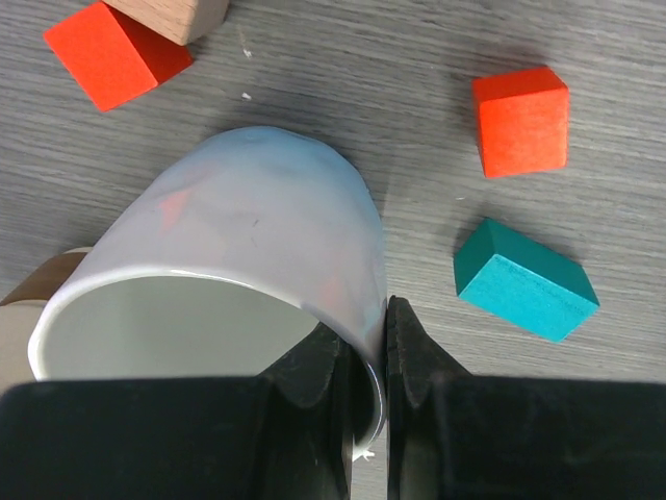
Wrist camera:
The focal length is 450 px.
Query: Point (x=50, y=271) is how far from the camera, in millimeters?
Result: It's 198 mm away.
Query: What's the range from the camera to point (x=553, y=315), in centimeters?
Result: Roughly 16.6 cm.
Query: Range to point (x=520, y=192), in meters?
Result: 0.165 m from the camera.
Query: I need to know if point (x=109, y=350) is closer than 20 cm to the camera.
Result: Yes
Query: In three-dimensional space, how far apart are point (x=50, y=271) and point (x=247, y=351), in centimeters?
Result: Close to 9.3 cm.
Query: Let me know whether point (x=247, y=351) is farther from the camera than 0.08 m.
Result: Yes
